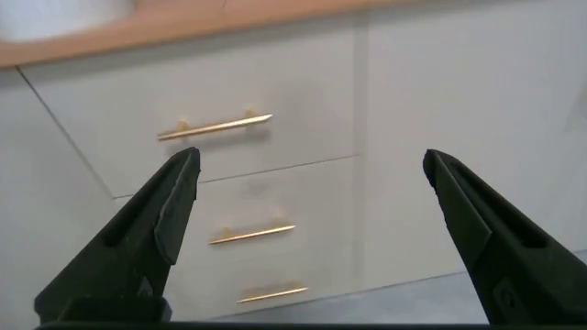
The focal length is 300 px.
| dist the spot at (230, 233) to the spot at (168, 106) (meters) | 0.276 |
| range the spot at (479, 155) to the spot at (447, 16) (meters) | 0.275 |
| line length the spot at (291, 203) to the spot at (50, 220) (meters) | 0.409 |
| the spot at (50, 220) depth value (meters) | 0.498 |
